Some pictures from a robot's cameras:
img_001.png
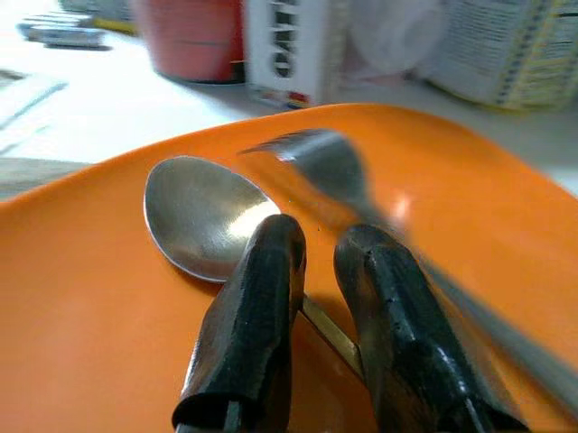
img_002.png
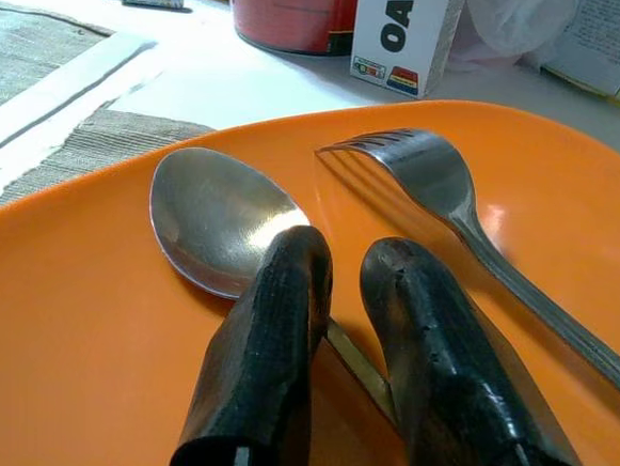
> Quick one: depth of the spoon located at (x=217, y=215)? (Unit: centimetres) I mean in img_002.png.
About 12.7 centimetres
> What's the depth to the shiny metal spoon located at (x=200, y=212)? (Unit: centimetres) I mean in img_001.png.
About 12.7 centimetres
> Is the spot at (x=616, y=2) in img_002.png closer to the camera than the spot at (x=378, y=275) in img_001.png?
No
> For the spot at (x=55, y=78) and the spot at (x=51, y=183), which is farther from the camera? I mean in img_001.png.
The spot at (x=55, y=78)
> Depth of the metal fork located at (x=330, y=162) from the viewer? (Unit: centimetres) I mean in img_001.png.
About 14.3 centimetres
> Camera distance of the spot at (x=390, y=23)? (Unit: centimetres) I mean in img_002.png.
About 20.7 centimetres
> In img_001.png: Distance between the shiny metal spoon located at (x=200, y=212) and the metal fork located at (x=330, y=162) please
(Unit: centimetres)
About 5.3 centimetres
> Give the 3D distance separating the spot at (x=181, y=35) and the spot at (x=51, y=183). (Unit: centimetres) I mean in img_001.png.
About 12.7 centimetres
